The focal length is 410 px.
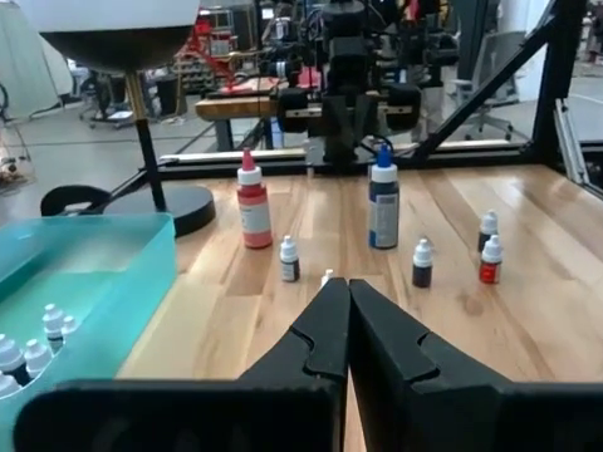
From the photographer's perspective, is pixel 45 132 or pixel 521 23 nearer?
pixel 521 23

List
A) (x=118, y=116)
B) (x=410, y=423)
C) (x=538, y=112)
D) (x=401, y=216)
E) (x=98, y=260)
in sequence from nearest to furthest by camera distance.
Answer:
(x=410, y=423) < (x=98, y=260) < (x=401, y=216) < (x=538, y=112) < (x=118, y=116)

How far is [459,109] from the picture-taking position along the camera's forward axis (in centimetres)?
70.6

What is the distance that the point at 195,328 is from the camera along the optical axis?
36.9 cm

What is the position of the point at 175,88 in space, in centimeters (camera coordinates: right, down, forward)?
(-136.1, -148.7, 444.6)

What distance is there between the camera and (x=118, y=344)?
329mm

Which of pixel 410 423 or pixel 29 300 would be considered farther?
pixel 29 300

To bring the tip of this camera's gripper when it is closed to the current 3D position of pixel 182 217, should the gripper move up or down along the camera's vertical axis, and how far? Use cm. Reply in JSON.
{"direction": "up", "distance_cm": 3.1}

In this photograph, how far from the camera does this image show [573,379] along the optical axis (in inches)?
11.03

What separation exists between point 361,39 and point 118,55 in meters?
0.29

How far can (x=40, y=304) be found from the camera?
1.404 feet

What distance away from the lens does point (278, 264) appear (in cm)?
46.4

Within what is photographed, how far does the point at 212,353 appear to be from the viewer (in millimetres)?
336

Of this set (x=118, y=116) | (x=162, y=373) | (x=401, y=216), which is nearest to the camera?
(x=162, y=373)

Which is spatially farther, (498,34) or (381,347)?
(498,34)

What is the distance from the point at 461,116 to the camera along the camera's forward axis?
708mm

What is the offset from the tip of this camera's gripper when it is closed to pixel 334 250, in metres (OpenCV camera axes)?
(0.026, 0.009, 0.372)

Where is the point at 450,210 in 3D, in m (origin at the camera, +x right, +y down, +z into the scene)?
(0.209, -0.022, 0.562)

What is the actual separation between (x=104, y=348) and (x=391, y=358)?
30.1 cm

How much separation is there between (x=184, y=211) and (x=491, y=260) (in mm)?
390

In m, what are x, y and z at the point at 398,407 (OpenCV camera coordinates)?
(0.015, 0.028, 0.063)

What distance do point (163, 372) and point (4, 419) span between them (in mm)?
111

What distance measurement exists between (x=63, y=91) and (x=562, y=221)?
18.844 feet

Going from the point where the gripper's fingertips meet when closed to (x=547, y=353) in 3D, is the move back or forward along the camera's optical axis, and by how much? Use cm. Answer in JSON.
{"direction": "forward", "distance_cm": 19.4}

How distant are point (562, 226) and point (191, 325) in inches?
17.95

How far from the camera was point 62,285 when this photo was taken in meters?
0.46

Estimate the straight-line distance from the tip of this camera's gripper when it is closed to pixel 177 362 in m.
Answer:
0.26
